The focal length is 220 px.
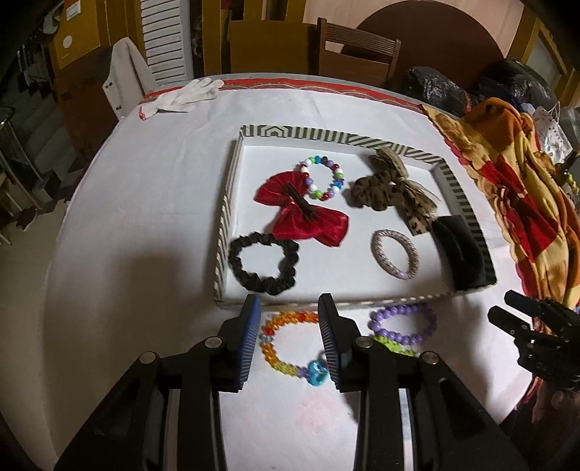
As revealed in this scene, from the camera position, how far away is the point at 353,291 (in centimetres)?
20.7

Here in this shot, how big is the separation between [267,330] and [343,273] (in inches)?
3.61

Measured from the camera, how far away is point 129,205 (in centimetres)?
22.5

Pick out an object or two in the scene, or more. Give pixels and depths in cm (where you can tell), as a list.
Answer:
- purple bead bracelet [402, 324]
- red bow [299, 212]: 22.1 cm
- white glove [183, 95]: 34.9 cm
- multicolour bead bracelet [322, 178]
- black scrunchie [264, 267]: 20.7 cm
- white-covered table [152, 203]: 22.9 cm

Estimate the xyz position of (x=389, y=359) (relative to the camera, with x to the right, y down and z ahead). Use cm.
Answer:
(3.5, 4.1, 6.5)

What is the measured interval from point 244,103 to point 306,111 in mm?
117

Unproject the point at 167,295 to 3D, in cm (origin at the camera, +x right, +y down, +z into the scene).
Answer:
(-11.6, 4.9, 18.4)

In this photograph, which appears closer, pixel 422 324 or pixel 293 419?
pixel 293 419

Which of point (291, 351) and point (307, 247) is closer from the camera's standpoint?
point (291, 351)

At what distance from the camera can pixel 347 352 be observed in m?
0.072

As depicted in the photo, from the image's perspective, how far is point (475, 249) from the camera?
204mm

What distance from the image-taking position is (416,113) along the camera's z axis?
0.456 metres

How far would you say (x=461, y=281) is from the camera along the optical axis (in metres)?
0.205

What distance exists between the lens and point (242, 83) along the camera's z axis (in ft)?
1.334

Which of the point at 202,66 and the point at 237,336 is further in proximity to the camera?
the point at 202,66

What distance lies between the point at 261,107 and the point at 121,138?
27.3 centimetres

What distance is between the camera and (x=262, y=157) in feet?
0.912

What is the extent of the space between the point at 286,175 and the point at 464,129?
65.3 centimetres
